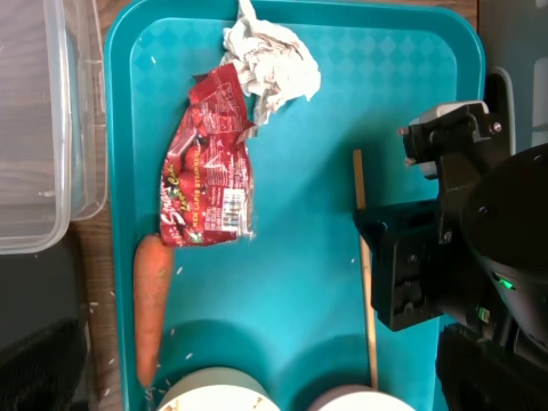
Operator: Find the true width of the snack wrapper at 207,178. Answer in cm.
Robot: 6.0 cm.
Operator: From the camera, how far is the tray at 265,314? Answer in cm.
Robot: 32.4 cm.
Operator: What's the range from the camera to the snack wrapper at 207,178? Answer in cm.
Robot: 28.0 cm.
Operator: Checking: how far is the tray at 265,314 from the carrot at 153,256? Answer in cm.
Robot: 11.2 cm.
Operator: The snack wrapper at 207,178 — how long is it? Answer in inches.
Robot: 4.9 in.
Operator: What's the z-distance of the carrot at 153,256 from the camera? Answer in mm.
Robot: 277 mm.
